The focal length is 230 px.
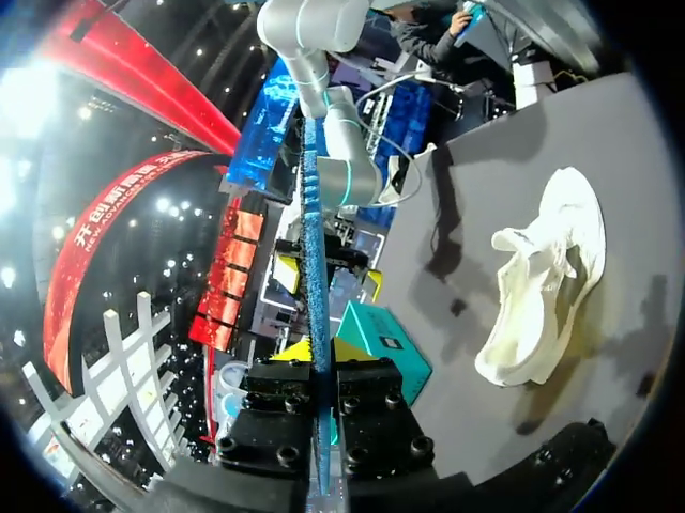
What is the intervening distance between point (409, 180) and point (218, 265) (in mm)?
6336

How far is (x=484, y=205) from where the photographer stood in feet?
1.32

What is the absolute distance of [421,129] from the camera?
7.299 ft

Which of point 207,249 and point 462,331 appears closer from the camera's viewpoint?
point 462,331

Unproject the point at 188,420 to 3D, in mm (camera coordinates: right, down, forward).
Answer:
(-5231, 5881, 5152)

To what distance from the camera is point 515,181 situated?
0.31m

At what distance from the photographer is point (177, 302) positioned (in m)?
5.39

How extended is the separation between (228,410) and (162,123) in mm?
7474

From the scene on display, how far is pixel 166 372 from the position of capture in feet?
16.23

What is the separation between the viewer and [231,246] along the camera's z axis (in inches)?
237.61

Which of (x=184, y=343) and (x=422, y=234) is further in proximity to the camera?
(x=184, y=343)

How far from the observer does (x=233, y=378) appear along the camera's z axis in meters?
5.41

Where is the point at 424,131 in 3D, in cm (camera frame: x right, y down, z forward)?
(105.6, -147.7, 225.9)

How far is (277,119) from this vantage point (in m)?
2.25

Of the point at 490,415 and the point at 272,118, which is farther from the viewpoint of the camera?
the point at 272,118

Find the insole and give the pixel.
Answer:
(313, 235)

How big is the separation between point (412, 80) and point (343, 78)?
85.2cm

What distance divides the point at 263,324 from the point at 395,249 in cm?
631.2
